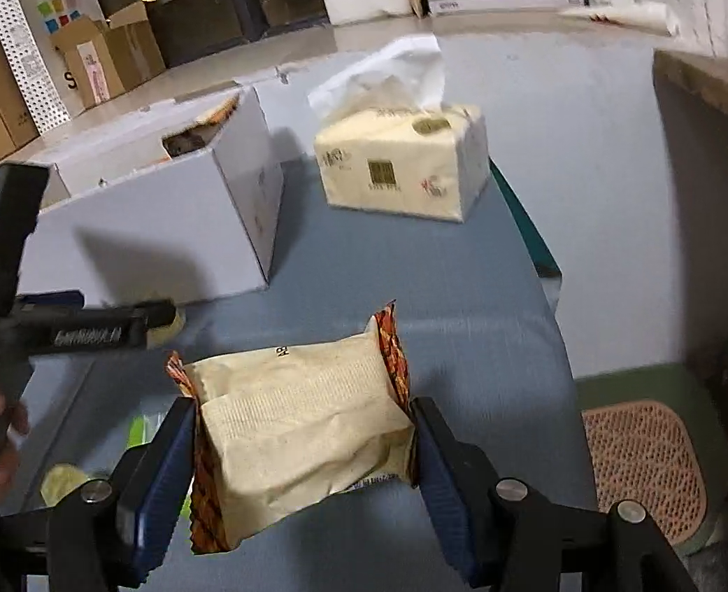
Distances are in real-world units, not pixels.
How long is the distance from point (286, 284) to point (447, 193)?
148 mm

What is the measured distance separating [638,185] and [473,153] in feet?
1.087

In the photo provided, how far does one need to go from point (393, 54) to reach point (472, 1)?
1.540 ft

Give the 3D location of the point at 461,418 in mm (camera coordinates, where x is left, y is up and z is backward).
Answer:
(-53, -64, -216)

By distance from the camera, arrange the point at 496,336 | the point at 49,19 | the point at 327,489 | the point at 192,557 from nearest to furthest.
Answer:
1. the point at 327,489
2. the point at 192,557
3. the point at 496,336
4. the point at 49,19

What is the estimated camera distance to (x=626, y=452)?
704mm

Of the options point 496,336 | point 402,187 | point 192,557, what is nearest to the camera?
point 192,557

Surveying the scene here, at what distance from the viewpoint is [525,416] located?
8.26 inches

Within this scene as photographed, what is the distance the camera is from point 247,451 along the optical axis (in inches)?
4.33

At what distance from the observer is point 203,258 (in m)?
0.307

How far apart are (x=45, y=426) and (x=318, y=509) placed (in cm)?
22.5

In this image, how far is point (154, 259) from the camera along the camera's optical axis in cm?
30.0

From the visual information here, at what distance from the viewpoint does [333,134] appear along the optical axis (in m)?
0.355

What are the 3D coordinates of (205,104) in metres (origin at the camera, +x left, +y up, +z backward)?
(0.184, 0.233, -0.458)

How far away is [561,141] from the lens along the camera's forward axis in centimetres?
47.3

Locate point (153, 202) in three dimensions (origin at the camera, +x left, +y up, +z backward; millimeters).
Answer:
(145, 66, -270)

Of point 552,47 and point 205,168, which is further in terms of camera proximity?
point 552,47

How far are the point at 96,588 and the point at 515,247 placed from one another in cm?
32.7

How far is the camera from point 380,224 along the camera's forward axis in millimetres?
372

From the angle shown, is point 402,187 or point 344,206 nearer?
point 402,187

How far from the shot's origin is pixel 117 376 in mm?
280

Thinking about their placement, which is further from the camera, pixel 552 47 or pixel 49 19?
pixel 49 19

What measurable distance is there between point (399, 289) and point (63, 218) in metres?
0.260
